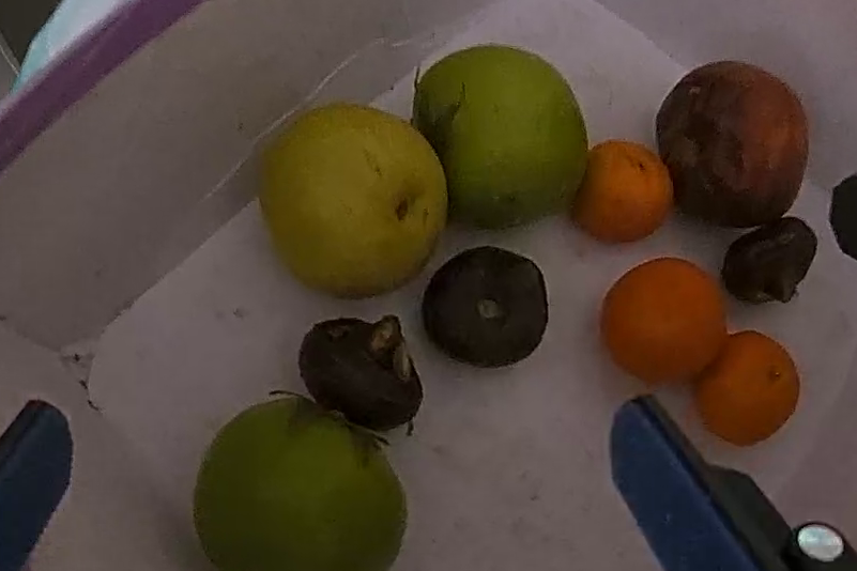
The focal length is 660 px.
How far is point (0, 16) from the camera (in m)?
0.452
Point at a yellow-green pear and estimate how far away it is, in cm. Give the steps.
Location: (351, 198)
Endpoints: (353, 103), (353, 298)
Apparent size = 298 − 103 = 195 px
Actual size ≈ 6.0 cm
Depth = focal length × actual size ÷ apparent size = 660 × 6.0 ÷ 195 = 20.3 cm
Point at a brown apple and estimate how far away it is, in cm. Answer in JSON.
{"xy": [731, 139], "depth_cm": 20.8}
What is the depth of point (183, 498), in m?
0.205
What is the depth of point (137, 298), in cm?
23.3
